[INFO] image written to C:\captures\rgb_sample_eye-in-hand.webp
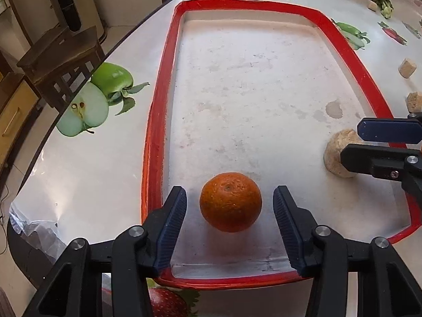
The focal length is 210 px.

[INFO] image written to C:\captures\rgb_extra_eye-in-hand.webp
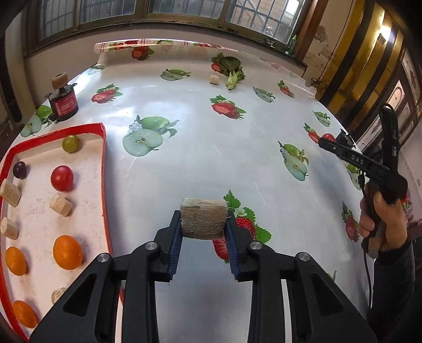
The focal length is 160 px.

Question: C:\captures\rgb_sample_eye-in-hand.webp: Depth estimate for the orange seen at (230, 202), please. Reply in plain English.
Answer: Approximately 0.107m.

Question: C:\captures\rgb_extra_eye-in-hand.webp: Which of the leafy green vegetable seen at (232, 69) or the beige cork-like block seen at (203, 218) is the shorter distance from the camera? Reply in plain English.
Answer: It looks like the beige cork-like block is nearer.

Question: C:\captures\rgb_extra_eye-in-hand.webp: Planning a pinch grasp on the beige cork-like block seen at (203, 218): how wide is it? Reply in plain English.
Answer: Around 0.030m, I'd say.

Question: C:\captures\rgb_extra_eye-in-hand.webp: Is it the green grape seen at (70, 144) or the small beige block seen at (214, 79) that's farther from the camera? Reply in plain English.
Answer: The small beige block is deeper.

